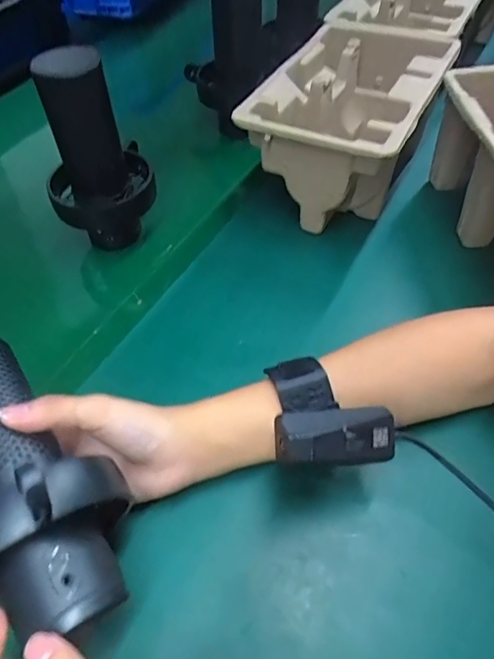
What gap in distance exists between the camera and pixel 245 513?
1.032 ft

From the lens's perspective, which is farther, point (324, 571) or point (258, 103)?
point (258, 103)

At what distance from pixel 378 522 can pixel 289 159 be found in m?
0.296

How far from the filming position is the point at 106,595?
8.99 inches

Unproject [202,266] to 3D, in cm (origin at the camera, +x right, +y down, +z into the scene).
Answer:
(-4.5, -6.2, 48.5)

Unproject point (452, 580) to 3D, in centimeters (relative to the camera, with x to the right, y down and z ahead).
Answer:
(12.4, 15.2, 29.8)

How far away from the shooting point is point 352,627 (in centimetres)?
28.3

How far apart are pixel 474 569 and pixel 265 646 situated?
136mm

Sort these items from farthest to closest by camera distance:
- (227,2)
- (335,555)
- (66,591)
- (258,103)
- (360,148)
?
1. (227,2)
2. (258,103)
3. (360,148)
4. (335,555)
5. (66,591)

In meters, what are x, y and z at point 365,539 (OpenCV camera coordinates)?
(0.075, 0.133, 0.311)

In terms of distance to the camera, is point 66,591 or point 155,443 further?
point 155,443

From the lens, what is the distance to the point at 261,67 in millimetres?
583

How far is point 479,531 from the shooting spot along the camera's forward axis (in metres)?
0.316

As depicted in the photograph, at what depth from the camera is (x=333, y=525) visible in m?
0.314

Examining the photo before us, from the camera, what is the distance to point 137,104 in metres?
0.954

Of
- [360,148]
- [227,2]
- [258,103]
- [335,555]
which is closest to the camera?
[335,555]

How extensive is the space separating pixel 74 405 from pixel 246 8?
17.84 inches

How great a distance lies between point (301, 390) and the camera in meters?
0.313

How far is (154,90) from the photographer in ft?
3.053

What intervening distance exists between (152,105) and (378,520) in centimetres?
89.2

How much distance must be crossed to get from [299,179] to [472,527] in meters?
0.302

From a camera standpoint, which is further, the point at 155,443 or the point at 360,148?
the point at 360,148

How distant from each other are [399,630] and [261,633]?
0.079 metres
